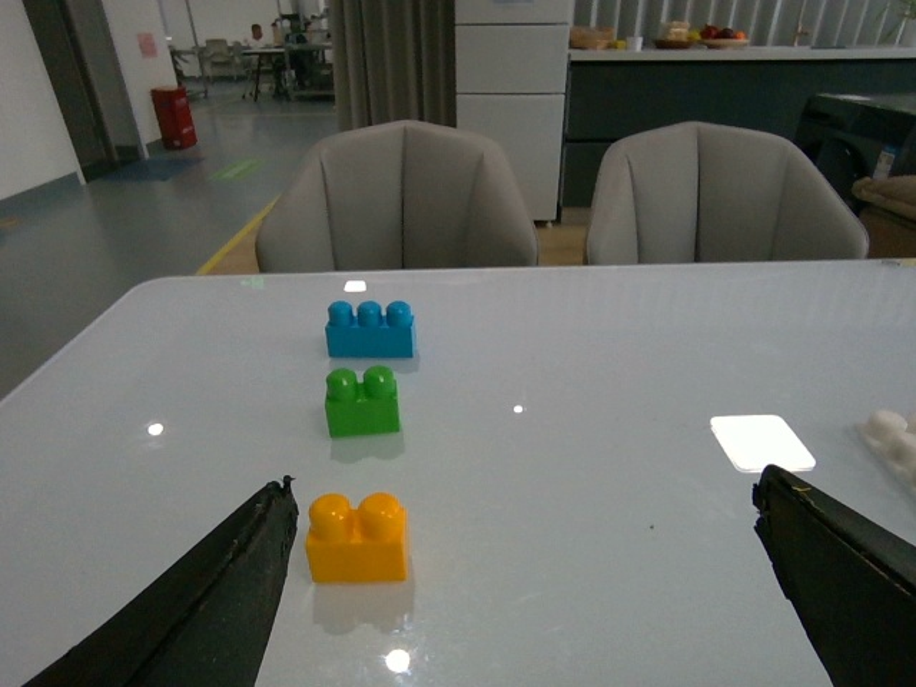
To crop the yellow block at [358, 538] out of the photo while keeping the green brick at [361, 401], which edge should you trim from: top or bottom?
bottom
Scanning the photo bottom row first and moving up, which gets encountered earlier, the yellow block at [358, 538] or the green brick at [361, 401]?
the yellow block
If a perception system reported the yellow block at [358, 538]'s side relative to the gripper in the camera view with left and right swapped by a bug, which side would it report, left or right?
right
